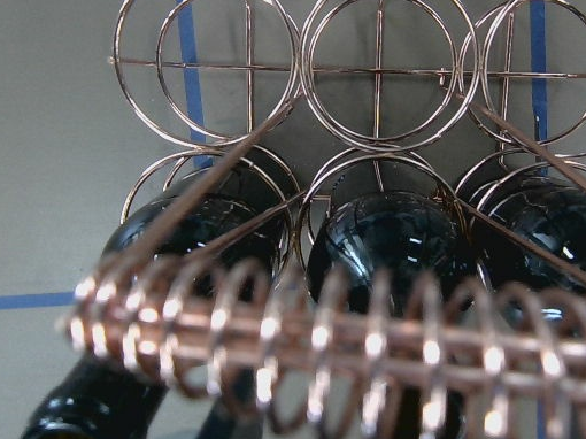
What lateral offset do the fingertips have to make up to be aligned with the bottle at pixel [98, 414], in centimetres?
left: 7.5 cm
